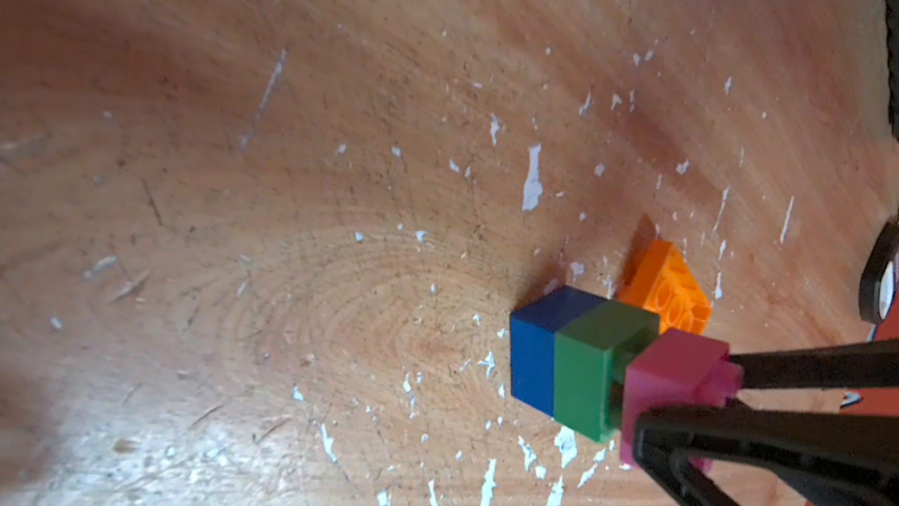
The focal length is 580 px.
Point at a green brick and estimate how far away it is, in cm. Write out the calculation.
Pixel: (608, 336)
Edges: (568, 426), (620, 302)
Span in the image = sqrt((620 - 568)^2 + (426 - 302)^2) = 134 px
Physical span: about 4.2 cm
Depth = focal length * physical span / span in the image = 580 * 4.2 / 134 = 18.2 cm
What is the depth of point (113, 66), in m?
0.10
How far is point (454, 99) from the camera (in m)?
0.16
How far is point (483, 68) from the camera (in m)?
0.16
